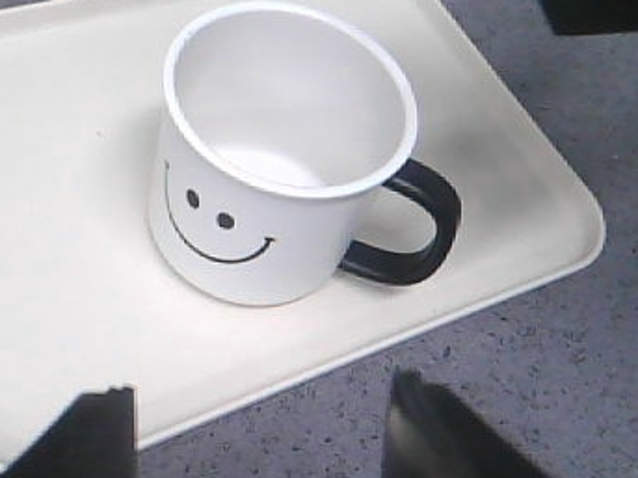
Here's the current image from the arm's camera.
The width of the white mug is 9.1 centimeters.
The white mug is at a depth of 38.0 centimeters.
